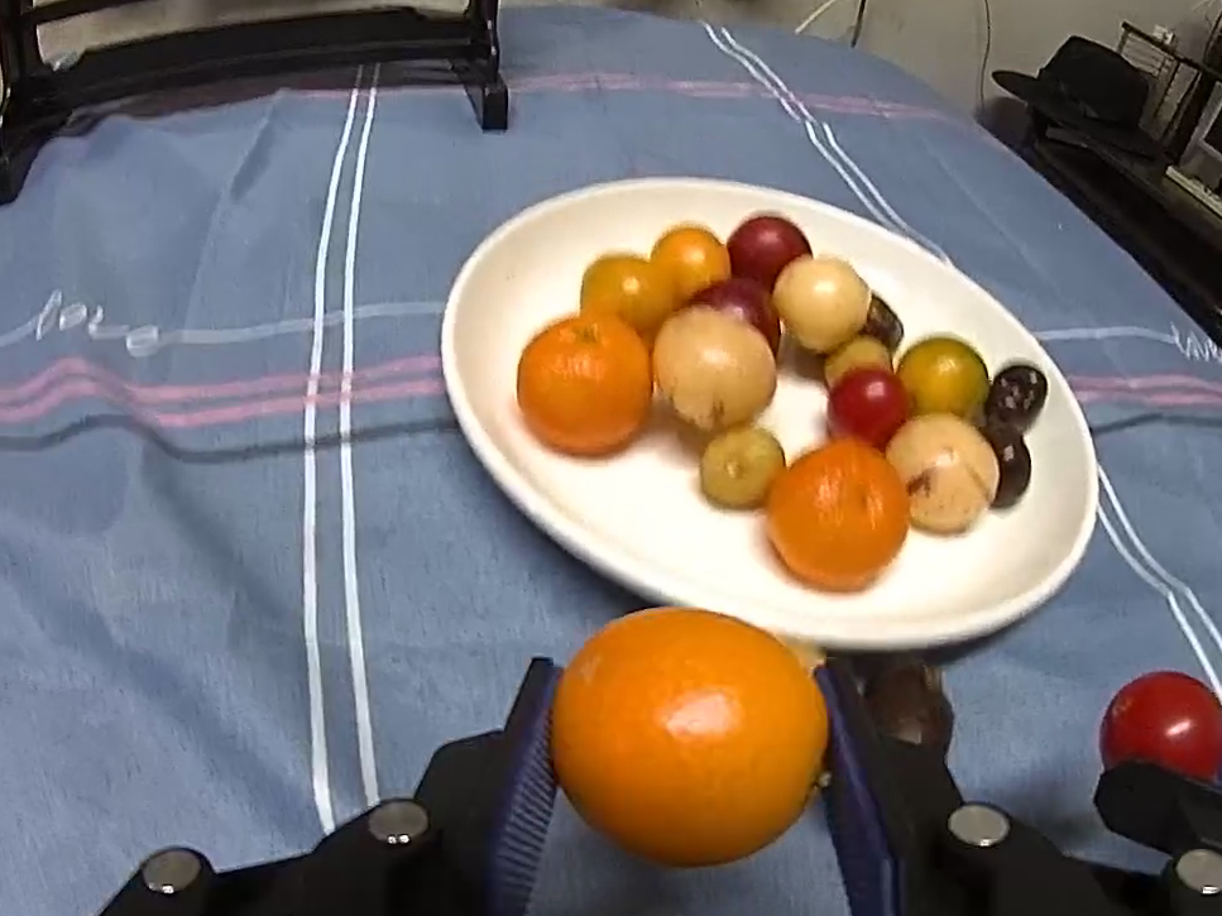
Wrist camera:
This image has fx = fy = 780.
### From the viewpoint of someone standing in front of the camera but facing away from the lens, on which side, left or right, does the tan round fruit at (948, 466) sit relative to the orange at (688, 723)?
right

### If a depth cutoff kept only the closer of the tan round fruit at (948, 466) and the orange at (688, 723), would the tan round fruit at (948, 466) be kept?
no

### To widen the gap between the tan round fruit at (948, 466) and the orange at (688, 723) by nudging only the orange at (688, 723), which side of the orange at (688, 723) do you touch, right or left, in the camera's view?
right

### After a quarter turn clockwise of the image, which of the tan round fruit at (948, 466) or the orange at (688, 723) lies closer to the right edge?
the tan round fruit

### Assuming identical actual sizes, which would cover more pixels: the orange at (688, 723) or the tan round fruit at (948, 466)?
the orange

